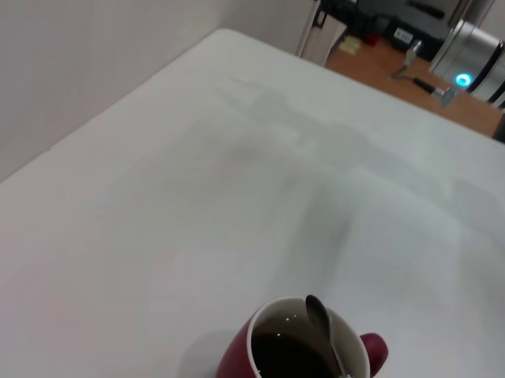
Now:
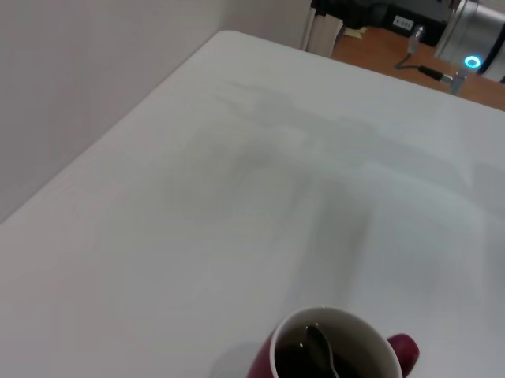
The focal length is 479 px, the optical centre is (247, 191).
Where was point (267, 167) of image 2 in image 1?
[257, 164]
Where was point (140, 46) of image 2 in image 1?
[143, 33]
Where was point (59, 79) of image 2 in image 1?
[64, 56]
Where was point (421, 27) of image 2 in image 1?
[419, 42]
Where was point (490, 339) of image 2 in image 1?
[455, 346]
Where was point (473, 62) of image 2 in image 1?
[464, 80]
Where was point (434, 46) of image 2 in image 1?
[429, 61]
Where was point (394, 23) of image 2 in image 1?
[395, 35]
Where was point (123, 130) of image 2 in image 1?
[119, 114]
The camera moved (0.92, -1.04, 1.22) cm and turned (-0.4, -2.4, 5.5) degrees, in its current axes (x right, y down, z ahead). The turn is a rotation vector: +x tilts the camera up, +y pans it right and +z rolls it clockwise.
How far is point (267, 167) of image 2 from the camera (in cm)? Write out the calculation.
Match in image 1: (257, 164)
Lens distortion: small
With the camera's turn undone = (257, 164) rotated by (0.4, 2.4, -5.5) degrees = (274, 159)
Shift in y = 159 - 167 = -8 px, too small to triangulate
Estimated depth: about 54.4 cm
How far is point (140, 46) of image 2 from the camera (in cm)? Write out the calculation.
Match in image 1: (143, 33)
Lens distortion: small
With the camera's turn undone = (143, 33) rotated by (0.4, 2.4, -5.5) degrees = (149, 40)
Shift in x = 149 - 140 = 9 px, too small to triangulate
Estimated depth: about 54.4 cm
